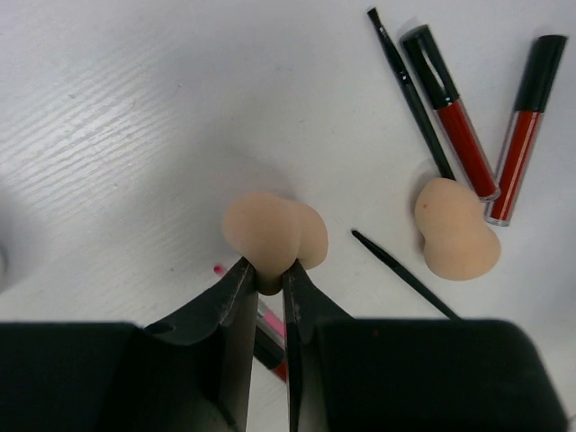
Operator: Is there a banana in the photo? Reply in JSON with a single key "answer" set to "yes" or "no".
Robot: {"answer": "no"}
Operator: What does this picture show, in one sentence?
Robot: A black gripper holds a peach makeup sponge above a pale surface where another similar sponge, red tubes with black caps and thin dark sticks or brushes are lying.
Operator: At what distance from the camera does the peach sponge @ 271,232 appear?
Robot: 135 millimetres.
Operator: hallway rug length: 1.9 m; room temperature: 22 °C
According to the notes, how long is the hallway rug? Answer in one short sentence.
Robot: The hallway rug is 1.9 m long.
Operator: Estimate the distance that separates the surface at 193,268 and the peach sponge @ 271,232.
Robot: Best guess: 57 millimetres.
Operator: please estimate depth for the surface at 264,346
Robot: Estimated at 187 millimetres.
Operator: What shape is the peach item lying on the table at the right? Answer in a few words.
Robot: Like an hourglass or gourd
